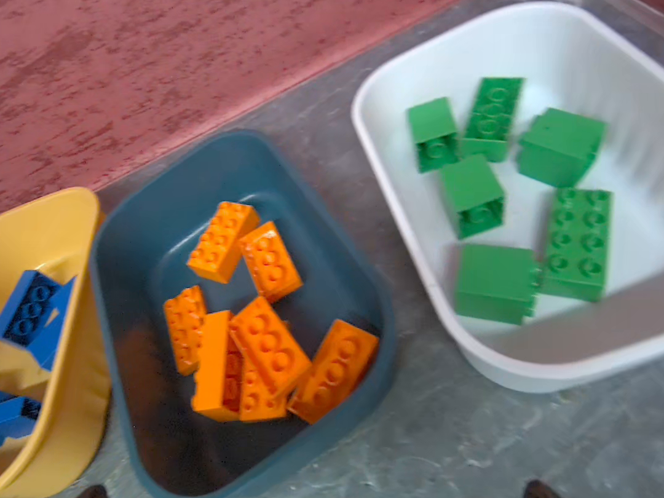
> If the camera fired its flash, would the blue lego located at 31,319 catch more of that light than the green brick located at 580,216?
[1] yes [2] no
2
> Suppose the green brick located at 580,216 gets towed away from the blue lego located at 31,319. Which side of the green brick located at 580,216 is at the front, right or left?
[1] left [2] right
2
> After releasing the blue lego located at 31,319, which way in the camera image should the wrist move to get to the green brick located at 580,216, right or left?
[1] left [2] right
2
